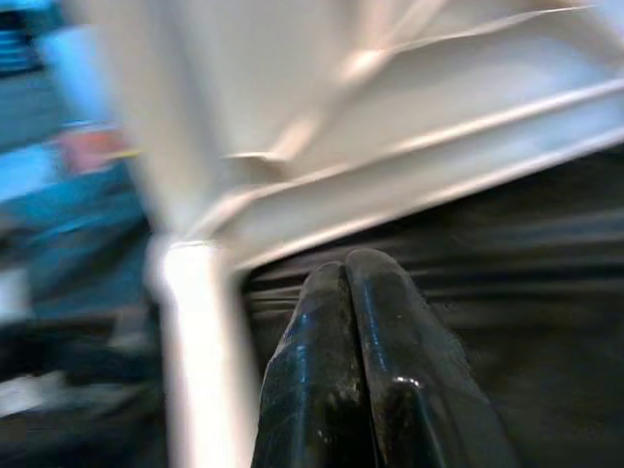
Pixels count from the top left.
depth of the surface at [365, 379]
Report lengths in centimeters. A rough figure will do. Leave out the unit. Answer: 6
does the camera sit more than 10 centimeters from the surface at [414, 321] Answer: No.
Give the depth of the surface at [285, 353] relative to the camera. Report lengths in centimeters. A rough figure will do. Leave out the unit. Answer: 7
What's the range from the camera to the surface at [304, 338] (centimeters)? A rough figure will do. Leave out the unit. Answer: 7
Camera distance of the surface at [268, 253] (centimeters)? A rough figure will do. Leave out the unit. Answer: 27
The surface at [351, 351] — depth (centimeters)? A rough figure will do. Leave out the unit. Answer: 6
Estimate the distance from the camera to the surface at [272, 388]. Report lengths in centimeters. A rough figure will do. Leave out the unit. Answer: 6
